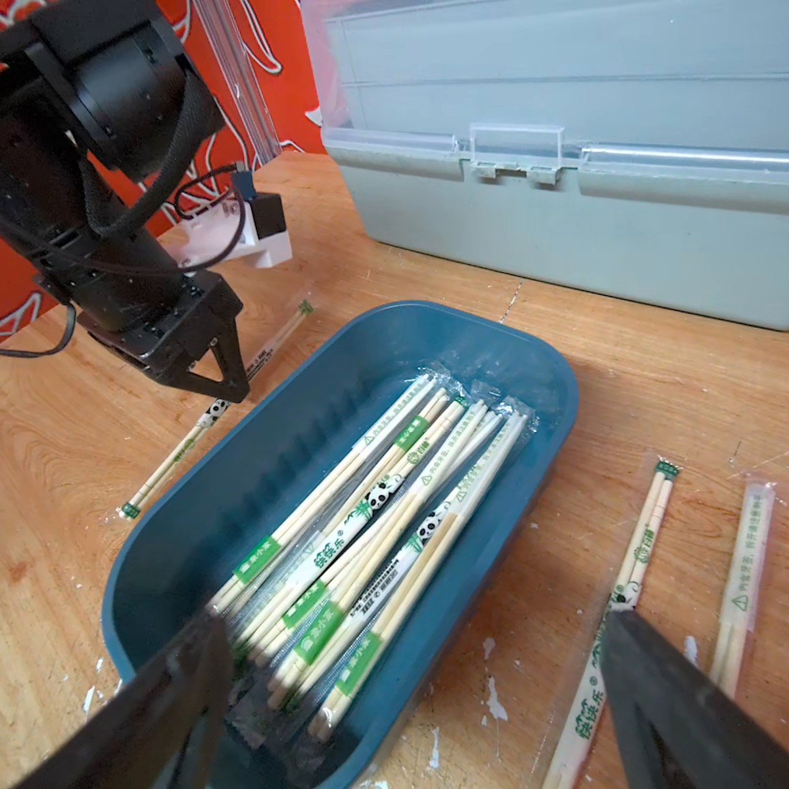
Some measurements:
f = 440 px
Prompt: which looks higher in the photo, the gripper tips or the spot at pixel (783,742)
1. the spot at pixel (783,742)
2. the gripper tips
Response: 2

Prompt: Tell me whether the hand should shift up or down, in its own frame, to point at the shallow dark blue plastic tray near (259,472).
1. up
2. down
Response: 2

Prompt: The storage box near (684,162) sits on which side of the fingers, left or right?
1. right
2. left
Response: 1

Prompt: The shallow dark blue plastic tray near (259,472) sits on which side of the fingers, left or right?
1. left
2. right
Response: 1

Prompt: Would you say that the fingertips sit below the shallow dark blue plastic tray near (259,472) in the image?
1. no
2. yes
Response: 2

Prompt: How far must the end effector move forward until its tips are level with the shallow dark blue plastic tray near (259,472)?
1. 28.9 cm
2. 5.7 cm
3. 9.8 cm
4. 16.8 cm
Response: 4

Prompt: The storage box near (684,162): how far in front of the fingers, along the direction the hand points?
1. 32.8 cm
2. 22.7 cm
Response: 2

